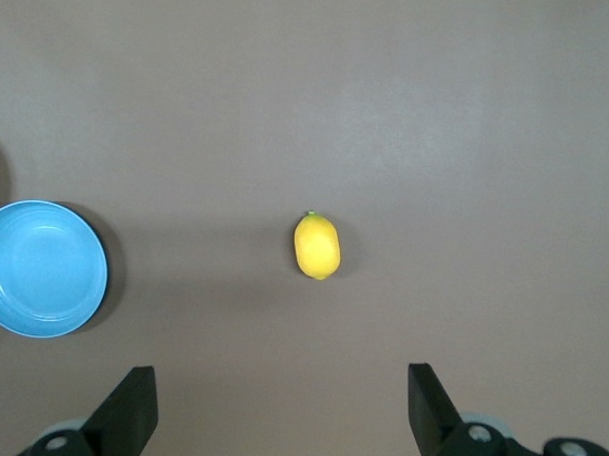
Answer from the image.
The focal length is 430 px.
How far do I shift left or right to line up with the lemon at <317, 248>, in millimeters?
I need to move sideways to line up with the lemon at <317, 248>, and the move is 22 millimeters to the right.
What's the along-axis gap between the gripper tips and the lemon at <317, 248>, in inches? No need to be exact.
Measured along the approach axis, the fingertips are short of the lemon at <317, 248> by 15 inches.
